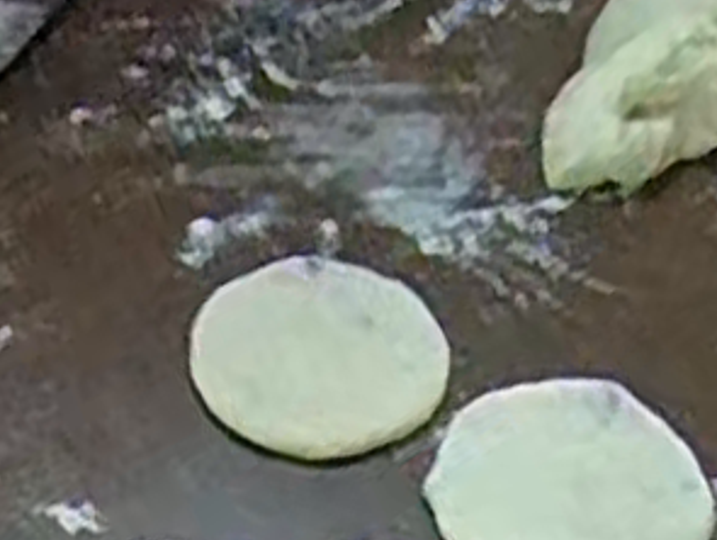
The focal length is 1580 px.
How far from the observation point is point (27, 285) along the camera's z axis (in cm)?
66.3

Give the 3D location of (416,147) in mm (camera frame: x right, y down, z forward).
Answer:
(28, -58, 753)

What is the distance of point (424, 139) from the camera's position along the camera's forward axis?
758 millimetres

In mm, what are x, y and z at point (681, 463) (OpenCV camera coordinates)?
(122, 73, 595)

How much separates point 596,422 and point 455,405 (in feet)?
0.18

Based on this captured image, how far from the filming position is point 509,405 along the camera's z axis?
611 millimetres

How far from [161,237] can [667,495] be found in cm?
25.0

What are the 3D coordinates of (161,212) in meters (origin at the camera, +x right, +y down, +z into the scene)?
(-0.089, -0.026, 0.709)

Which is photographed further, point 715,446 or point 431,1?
point 431,1

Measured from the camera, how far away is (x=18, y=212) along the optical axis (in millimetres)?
699

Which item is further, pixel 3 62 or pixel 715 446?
pixel 3 62

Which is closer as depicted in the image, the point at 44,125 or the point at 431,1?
the point at 44,125

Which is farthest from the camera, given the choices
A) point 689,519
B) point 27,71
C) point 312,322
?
point 27,71

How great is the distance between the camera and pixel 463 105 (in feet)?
2.55

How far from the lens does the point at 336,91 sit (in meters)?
0.78

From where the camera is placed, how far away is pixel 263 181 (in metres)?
0.73

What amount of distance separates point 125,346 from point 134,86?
187 millimetres

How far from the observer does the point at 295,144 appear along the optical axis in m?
0.75

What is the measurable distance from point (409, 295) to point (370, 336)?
2.8cm

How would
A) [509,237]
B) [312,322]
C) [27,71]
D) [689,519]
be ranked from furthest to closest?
[27,71], [509,237], [312,322], [689,519]

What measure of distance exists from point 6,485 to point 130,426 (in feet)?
0.17

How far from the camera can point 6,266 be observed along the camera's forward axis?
0.67 metres

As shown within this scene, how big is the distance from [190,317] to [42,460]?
0.10 meters
